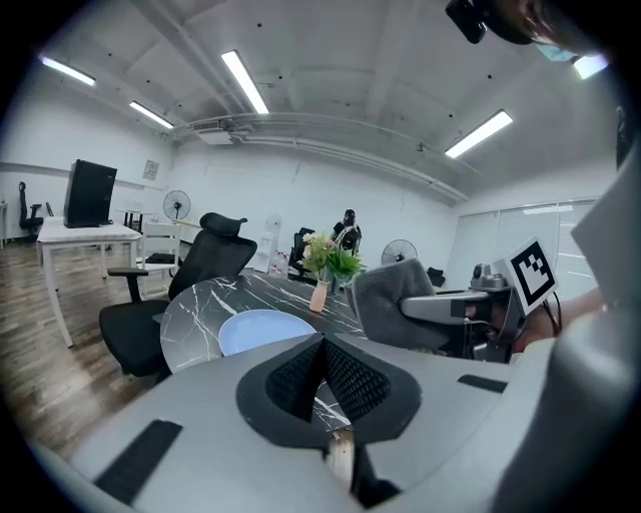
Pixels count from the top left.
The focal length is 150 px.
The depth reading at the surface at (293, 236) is 312 centimeters.
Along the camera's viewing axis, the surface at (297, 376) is 8 centimeters out.
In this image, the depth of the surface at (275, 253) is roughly 305 centimeters.
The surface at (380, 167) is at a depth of 265 centimeters.
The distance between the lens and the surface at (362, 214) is 302 centimeters.
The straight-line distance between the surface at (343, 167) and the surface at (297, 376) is 359 centimeters.
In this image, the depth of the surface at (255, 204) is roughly 316 centimeters.
